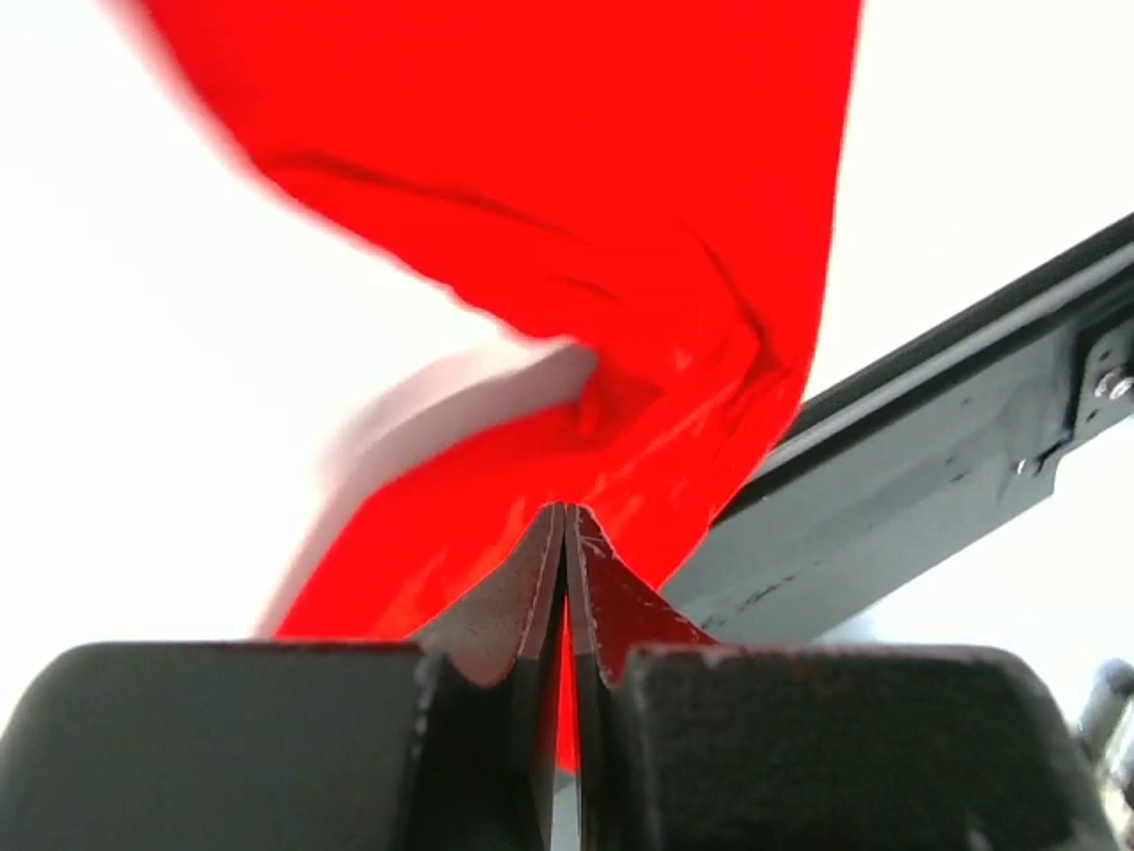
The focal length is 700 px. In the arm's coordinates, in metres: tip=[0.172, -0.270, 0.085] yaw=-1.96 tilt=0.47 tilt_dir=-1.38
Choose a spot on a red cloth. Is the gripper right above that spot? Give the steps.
Red cloth: at (608, 169)
Going straight down, the gripper lands at: (460, 344)
Offset right in the image: about 0.044 m
Offset up in the image: about 0.048 m
Image right, in the arm's axes = (cos(yaw), sin(yaw)) = (cos(-1.96), sin(-1.96)) = (-0.379, -0.925)
Image up, in the arm's axes = (-sin(yaw), cos(yaw)) = (0.925, -0.379)
Move = offset right * image right + offset up * image up = 0.044 * (-0.379, -0.925) + 0.048 * (0.925, -0.379) = (0.028, -0.059) m
New position = tip + move = (0.172, -0.270) + (0.028, -0.059) = (0.200, -0.329) m
Length of the move = sqrt(0.028^2 + (-0.059)^2) = 0.065 m
Lined up (within 0.02 m)? 0.065 >= 0.02, so no
